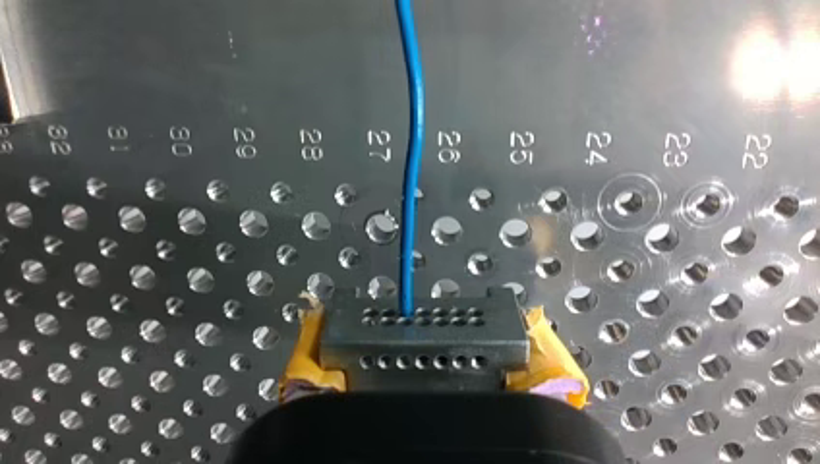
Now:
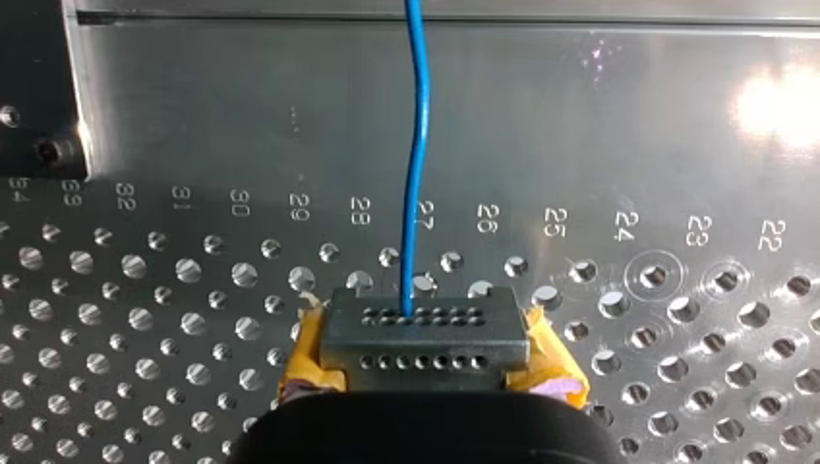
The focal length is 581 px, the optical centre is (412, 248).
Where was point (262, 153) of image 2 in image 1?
[200, 84]
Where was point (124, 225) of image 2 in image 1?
[61, 172]
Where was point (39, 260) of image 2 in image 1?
out of view
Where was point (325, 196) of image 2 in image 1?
[273, 129]
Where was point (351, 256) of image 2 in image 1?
[304, 196]
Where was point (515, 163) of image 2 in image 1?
[475, 83]
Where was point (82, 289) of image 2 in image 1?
[24, 243]
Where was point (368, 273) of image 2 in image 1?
[325, 214]
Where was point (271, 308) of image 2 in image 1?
[223, 256]
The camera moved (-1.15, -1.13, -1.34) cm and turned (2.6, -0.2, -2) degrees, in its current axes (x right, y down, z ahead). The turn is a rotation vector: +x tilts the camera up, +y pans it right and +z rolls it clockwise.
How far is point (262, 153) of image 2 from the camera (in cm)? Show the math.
Same point in image 1: (200, 84)
Lens distortion: small
With the camera's turn undone = (200, 84) rotated by (-2.6, 0.2, 2) degrees = (210, 105)
Shift in x = 210 − 262 = -52 px
Pixels from centre = 210 − 412 = -202 px
Depth = (focal length × move right − pixels from centre × move ahead) ÷ shift = (581 × (-1.15) − (-202) × (-1.34)) ÷ (-52) = (-668.15 − 270.68) ÷ (-52) = -938.83 ÷ (-52) = 18.1 cm
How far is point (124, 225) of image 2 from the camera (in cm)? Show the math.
Same point in image 1: (61, 172)
Lens distortion: small
With the camera's turn undone = (61, 172) rotated by (-2.6, 0.2, 2) degrees = (68, 187)
Shift in x = 68 − 124 = -56 px
Pixels from centre = 68 − 412 = -344 px
Depth = (focal length × move right − pixels from centre × move ahead) ÷ shift = (581 × (-1.15) − (-344) × (-1.34)) ÷ (-56) = (-668.15 − 460.96) ÷ (-56) = -1129.11 ÷ (-56) = 20.2 cm
